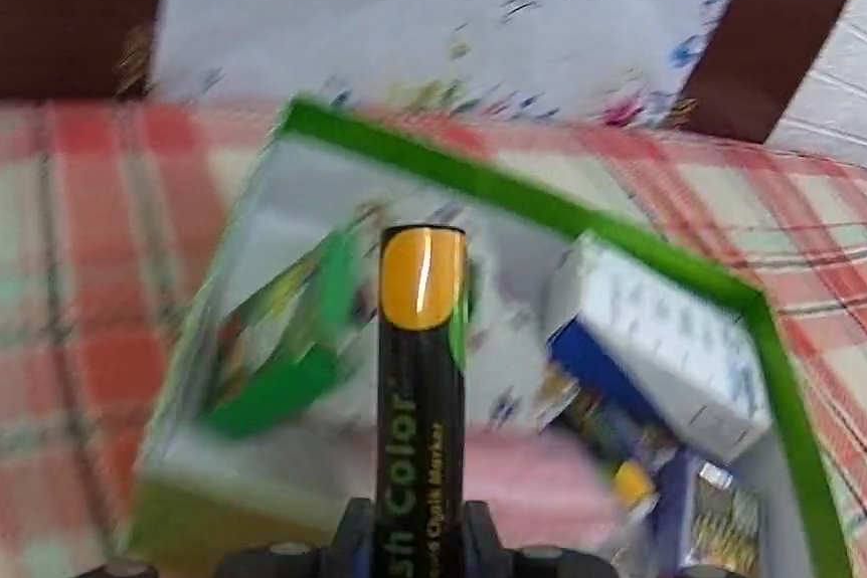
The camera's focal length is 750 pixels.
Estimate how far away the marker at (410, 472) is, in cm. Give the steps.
Real size ≈ 1.3 cm
Edges: (377, 472), (461, 474)
Size in pixels = √((461 − 377)² + (474 − 472)²) = 84 px
Distance = focal length × real size / size in pixels = 750 × 1.3 / 84 = 11.6 cm
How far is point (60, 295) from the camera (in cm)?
28.5
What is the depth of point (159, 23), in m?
0.38
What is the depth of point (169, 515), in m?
0.20
